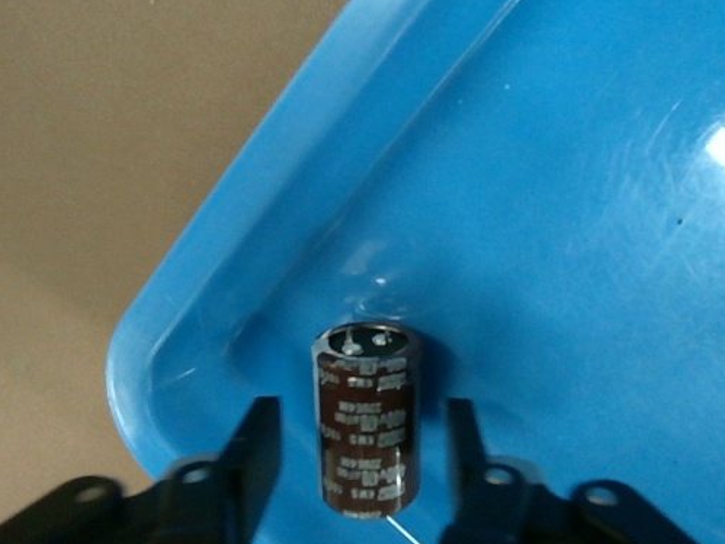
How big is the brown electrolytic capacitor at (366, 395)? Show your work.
Actual size ≈ 5.2 cm
Edges: (366, 322), (366, 518)
Size in pixels = 518 - 322 = 196 px
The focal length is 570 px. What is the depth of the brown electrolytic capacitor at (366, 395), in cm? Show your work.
Depth = focal length * actual size / size in pixels = 570 * 5.2 / 196 = 15.1 cm
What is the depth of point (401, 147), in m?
0.151
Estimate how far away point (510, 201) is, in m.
0.148
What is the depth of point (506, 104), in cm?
14.2
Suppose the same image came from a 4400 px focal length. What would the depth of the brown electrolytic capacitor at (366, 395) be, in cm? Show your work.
Depth = focal length * actual size / size in pixels = 4400 * 5.2 / 196 = 116.7 cm
